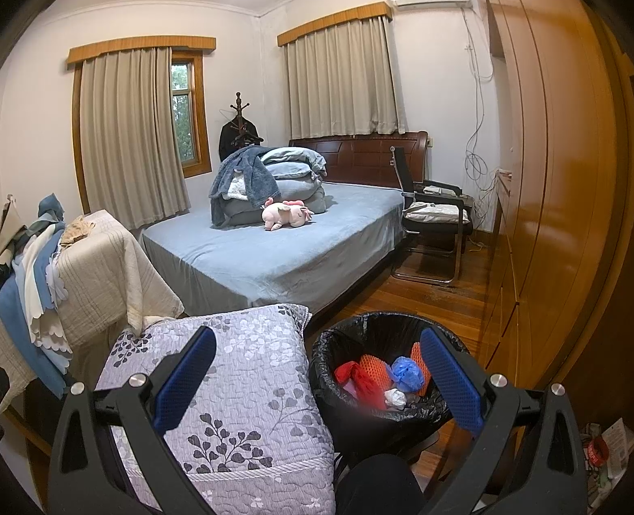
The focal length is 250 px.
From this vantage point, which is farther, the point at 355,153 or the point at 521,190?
the point at 355,153

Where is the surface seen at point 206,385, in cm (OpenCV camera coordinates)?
(-25.0, 28.7, 46.8)

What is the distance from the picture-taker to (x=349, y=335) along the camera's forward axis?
577mm

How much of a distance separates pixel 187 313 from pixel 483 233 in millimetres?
2673

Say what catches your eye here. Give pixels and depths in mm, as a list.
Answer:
- quilted cushion (253, 359): 540 mm
- trash bin (342, 339): 567 mm

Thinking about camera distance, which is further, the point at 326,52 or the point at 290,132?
the point at 290,132

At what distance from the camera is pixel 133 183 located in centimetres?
200.4

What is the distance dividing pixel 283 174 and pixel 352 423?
1.554m

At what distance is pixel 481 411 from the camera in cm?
6.1

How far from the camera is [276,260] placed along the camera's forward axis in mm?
1086

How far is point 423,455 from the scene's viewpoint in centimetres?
62.5

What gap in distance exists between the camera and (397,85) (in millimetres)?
2040

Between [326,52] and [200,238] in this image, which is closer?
[200,238]

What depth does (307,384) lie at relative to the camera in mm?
480

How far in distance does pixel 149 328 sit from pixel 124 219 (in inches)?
83.45

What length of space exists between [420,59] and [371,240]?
2069 millimetres

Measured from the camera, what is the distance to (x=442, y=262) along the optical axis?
6.125ft

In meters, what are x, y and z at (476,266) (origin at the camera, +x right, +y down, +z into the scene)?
(1.332, 0.068, 1.779)
